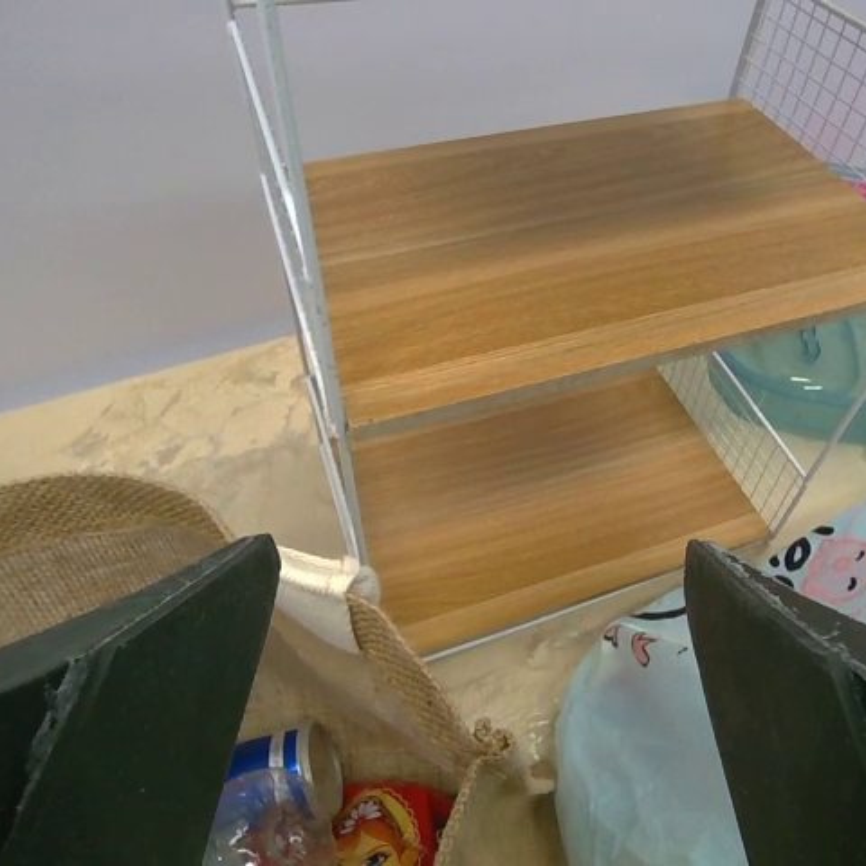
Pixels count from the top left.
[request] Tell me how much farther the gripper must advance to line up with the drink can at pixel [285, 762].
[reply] about 2.1 cm
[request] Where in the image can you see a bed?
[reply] not in frame
